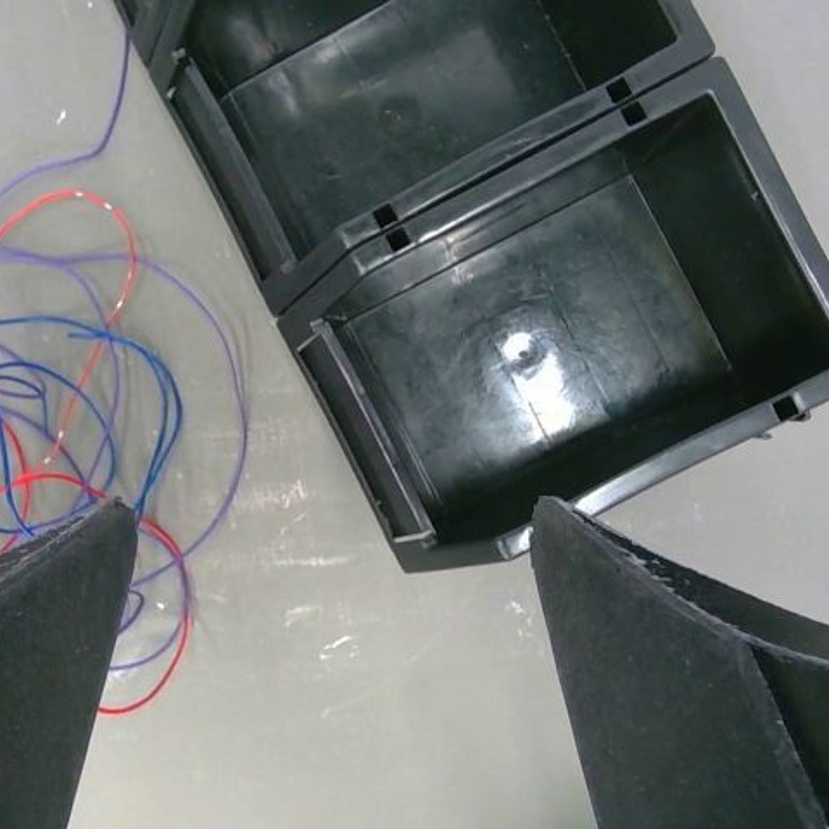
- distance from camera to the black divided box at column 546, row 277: 30.4 cm
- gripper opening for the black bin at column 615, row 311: 11.6 cm
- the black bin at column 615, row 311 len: 18.0 cm
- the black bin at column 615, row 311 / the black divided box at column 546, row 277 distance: 3.4 cm
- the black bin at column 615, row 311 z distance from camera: 30.1 cm
